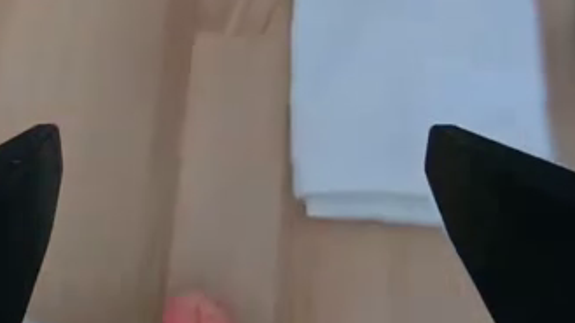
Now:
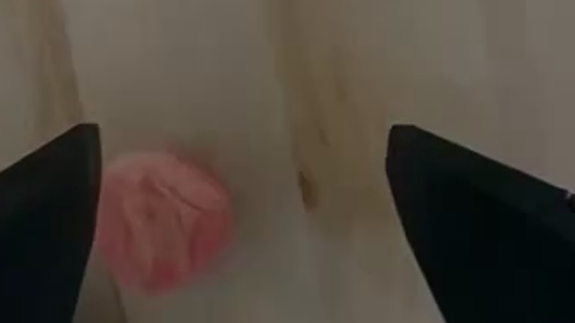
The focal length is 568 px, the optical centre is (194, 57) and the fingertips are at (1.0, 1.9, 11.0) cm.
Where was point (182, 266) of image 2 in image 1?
out of view
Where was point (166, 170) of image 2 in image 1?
[209, 307]
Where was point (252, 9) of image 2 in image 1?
[270, 238]
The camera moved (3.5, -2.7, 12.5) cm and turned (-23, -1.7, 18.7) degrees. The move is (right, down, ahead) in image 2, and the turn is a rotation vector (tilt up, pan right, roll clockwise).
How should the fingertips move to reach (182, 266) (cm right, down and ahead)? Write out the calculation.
Same point in image 1: out of view, so can't triangulate
Depth ~ 12.6 cm
Right of the camera = (x - centre x) * depth / focal length = (182 - 194) * 12.6 / 568 = -0.3 cm
Down from the camera = (y - centre y) * depth / focal length = (266 - 57) * 12.6 / 568 = 4.6 cm
Offset = (right, down, depth) - fingertips = (-0.3, 4.6, 12.6) - (1.0, 1.9, 11.0) = (-1.3, 2.7, 1.6) cm
Would closing now pinch that exact spot? no
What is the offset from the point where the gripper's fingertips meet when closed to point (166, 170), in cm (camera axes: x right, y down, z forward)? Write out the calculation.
Same point in image 1: (209, 307)
Lens distortion: small
Without the rotation = (209, 307) rotated by (23, 1.7, -18.7) degrees = (262, 50)
Shift in y = 50 - 170 = -120 px
Pixels from centre = 50 - 57 = -7 px
Depth = (focal length * move down - pixels from centre * move ahead) / shift = (568 * (-2.7) - (-7) * 12.5) / (-120) = (-1533.6 - (-87.5)) / (-120) = -1446.1 / (-120) = 12.1 cm
Right of the camera = (x - centre x) * depth / focal length = (166 - 194) * 12.1 / 568 = -0.6 cm
Down from the camera = (y - centre y) * depth / focal length = (170 - 57) * 12.1 / 568 = 2.4 cm
Offset = (right, down, depth) - fingertips = (-0.6, 2.4, 12.1) - (1.0, 1.9, 11.0) = (-1.6, 0.5, 1.1) cm
Would closing now pinch that exact spot? maybe
